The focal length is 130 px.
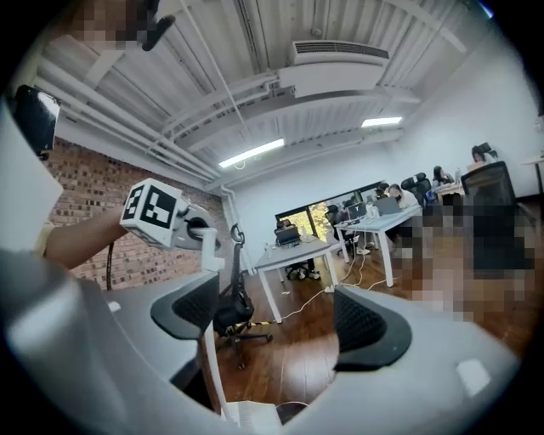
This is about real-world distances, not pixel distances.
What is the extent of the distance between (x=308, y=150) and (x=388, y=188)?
215.1cm

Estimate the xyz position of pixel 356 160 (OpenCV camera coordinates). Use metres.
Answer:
(2.466, -1.572, 3.255)

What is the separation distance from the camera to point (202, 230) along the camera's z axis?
241mm

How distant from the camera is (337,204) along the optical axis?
3.421 metres

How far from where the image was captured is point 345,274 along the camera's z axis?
1740 millimetres

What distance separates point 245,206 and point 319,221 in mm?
2108

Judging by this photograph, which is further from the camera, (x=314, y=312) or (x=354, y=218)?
(x=354, y=218)

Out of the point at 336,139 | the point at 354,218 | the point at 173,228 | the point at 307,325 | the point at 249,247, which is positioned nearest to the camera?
the point at 173,228

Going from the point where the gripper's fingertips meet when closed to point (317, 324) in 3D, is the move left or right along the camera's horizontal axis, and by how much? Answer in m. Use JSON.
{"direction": "right", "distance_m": 0.455}

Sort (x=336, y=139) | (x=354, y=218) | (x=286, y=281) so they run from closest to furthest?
(x=354, y=218)
(x=286, y=281)
(x=336, y=139)

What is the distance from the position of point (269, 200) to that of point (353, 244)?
2296 mm

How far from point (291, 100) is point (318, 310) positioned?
2824 mm

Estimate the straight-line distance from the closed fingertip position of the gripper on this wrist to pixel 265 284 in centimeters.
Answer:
133.2

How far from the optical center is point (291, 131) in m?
2.557

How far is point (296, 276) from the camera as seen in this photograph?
237.0 centimetres

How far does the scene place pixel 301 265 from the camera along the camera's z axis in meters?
2.447

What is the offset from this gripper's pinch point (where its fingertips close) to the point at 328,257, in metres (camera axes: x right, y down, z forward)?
(0.560, 0.385, 1.083)

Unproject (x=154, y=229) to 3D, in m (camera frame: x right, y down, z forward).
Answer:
(-0.177, 0.025, 0.150)

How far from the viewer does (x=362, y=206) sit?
191.9 centimetres

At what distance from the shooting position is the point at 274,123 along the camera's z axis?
2211 mm

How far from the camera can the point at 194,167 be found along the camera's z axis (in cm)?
207.2

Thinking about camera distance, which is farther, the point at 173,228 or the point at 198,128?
the point at 198,128

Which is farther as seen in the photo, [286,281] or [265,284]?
[286,281]

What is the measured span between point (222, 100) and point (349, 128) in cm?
317.4

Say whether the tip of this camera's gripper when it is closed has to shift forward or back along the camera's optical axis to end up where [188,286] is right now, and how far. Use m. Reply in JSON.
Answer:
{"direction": "back", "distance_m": 0.046}

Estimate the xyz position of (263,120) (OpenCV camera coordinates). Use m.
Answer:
(-0.153, -1.410, 1.696)

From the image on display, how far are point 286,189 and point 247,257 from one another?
2.094 metres
